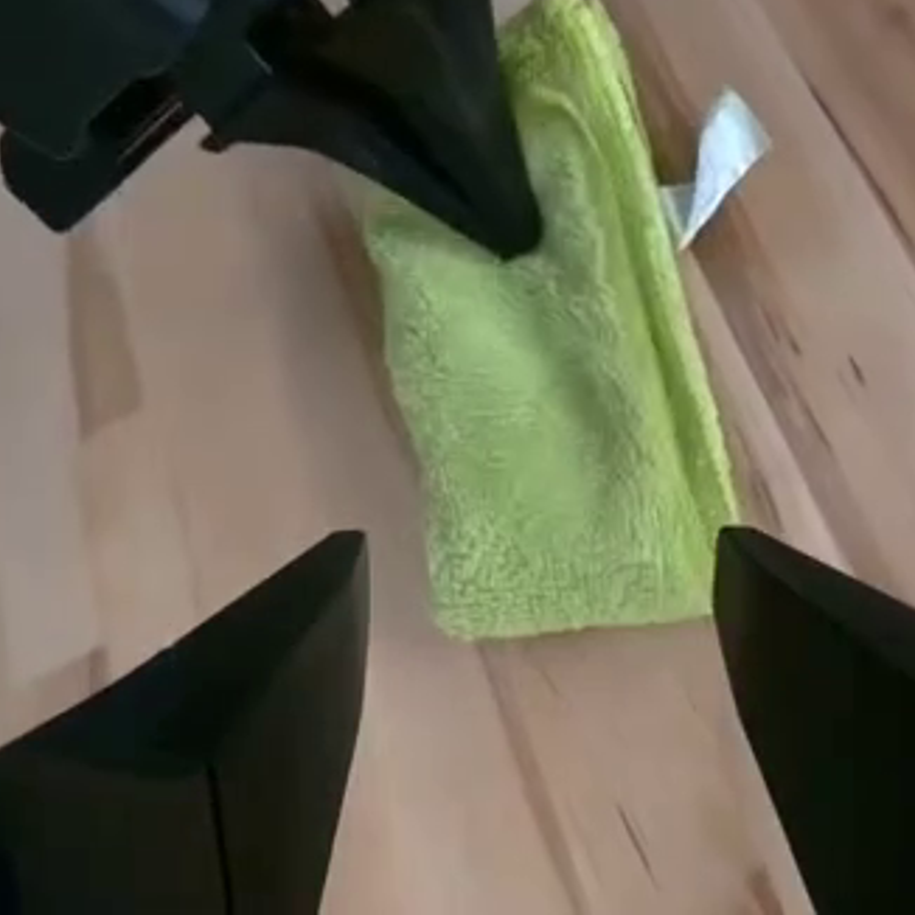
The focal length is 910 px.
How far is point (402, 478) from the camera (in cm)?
26.1
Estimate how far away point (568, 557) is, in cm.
22.0
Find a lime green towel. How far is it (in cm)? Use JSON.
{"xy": [545, 366], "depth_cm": 22.4}
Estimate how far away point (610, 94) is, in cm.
20.8
